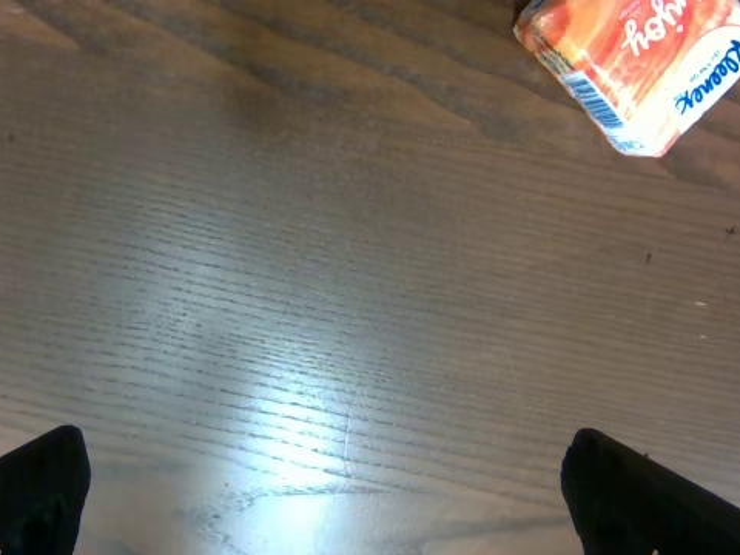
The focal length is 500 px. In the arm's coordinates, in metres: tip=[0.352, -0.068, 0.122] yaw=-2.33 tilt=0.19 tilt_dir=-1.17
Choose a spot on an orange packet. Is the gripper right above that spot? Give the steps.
Orange packet: pixel (646, 59)
Where the gripper would land: (297, 269)
Offset right in the picture ~ 0.123 m
Offset up in the picture ~ 0.085 m
Picture right, in the arm's axes = (cos(yaw), sin(yaw)) = (cos(-2.33), sin(-2.33)) = (-0.688, -0.725)
Picture up, in the arm's axes = (-sin(yaw), cos(yaw)) = (0.725, -0.688)
Move = offset right * picture right + offset up * picture up = 0.123 * (-0.688, -0.725) + 0.085 * (0.725, -0.688) = (-0.023, -0.148) m
Target = tip + move = (0.352, -0.068) + (-0.023, -0.148) = (0.329, -0.216) m
Distance to move = sqrt((-0.023)**2 + (-0.148)**2) = 0.150 m
Lined up (within 0.02 m)? 0.150 >= 0.02, so no
